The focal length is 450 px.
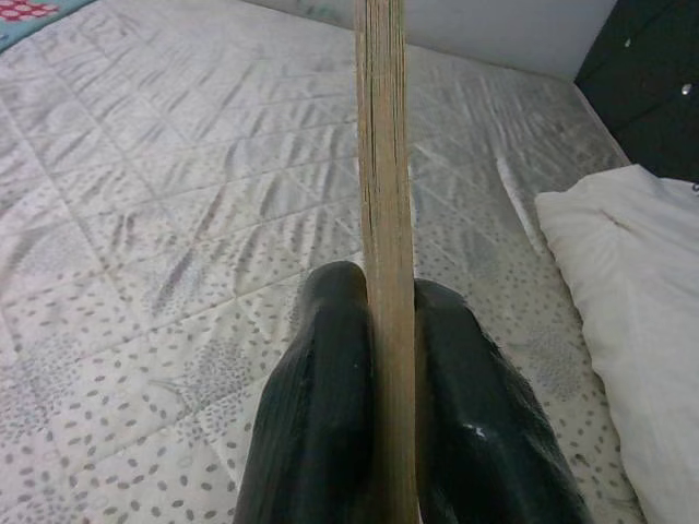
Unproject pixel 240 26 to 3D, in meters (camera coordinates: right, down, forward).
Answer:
(-0.270, -0.559, 1.049)

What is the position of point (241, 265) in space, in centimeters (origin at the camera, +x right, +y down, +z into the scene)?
(-13.5, 0.6, 53.2)

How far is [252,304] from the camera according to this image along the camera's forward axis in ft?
1.627

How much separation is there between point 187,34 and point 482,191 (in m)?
0.718

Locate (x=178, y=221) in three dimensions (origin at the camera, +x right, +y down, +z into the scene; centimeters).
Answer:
(-22.3, -5.1, 56.1)

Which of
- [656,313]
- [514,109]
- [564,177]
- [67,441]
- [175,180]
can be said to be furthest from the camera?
[514,109]

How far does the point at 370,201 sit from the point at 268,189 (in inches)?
23.00

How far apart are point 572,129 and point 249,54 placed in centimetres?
75.5

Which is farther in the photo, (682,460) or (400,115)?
(682,460)

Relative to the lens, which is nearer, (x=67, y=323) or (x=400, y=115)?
(x=400, y=115)

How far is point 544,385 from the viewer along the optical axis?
51.5 centimetres

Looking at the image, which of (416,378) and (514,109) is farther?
(514,109)

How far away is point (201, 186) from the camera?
2.023 ft

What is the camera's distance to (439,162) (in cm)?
80.9

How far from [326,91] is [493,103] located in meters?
0.410

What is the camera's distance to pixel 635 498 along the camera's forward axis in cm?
44.4

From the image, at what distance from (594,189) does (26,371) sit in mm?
724

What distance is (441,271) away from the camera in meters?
0.608

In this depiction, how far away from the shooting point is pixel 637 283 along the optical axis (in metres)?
0.496

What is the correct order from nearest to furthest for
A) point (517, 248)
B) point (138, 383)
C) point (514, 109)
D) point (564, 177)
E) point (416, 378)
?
1. point (416, 378)
2. point (138, 383)
3. point (517, 248)
4. point (564, 177)
5. point (514, 109)

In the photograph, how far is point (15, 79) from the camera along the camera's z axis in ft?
2.330

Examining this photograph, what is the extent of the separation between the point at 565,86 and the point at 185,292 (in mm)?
1175

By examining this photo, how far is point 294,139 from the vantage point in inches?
29.55
